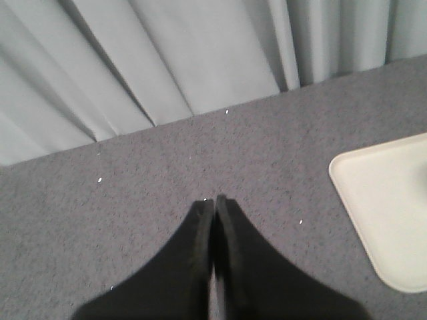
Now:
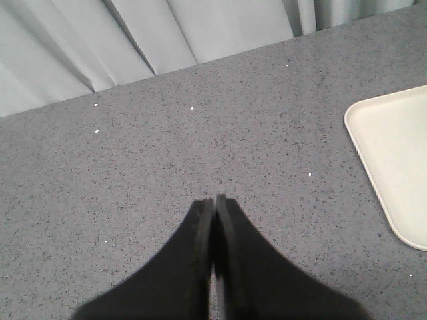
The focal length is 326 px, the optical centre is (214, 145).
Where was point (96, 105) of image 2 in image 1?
[98, 154]
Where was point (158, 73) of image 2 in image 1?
[157, 124]
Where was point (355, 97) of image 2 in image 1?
[338, 149]
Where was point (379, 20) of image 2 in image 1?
[356, 78]
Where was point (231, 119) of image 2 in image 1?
[227, 168]
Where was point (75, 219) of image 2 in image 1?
[80, 267]
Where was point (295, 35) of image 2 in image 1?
[281, 90]
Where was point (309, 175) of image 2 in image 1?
[301, 222]
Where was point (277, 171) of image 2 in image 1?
[271, 218]
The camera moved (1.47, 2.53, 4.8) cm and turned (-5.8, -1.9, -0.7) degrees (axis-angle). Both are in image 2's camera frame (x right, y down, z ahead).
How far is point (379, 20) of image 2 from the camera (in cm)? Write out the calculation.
Same point in image 1: (356, 78)
Lens distortion: small
With the camera's turn undone = (356, 78) rotated by (5.8, 1.9, 0.7) degrees = (374, 43)
Parallax in y = 43 − 20 = 23 px
Pixels from centre = 43 − 145 = -102 px
Depth = (focal length × move down − pixels from centre × move ahead) / parallax = (326 × 2.53 − (-102) × 4.8) / 23 = (824.78 − (-489.6)) / 23 = 1314.38 / 23 = 57.1 cm
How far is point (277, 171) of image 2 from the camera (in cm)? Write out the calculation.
Same point in image 1: (271, 218)
Lens distortion: small
With the camera's turn undone = (271, 218) rotated by (5.8, 1.9, 0.7) degrees = (280, 185)
Parallax in y = 185 − 171 = 14 px
Pixels from centre = 185 − 145 = 40 px
Depth = (focal length × move down − pixels from centre × move ahead) / parallax = (326 × 2.53 − 40 × 4.8) / 14 = (824.78 − 192) / 14 = 632.78 / 14 = 45.2 cm
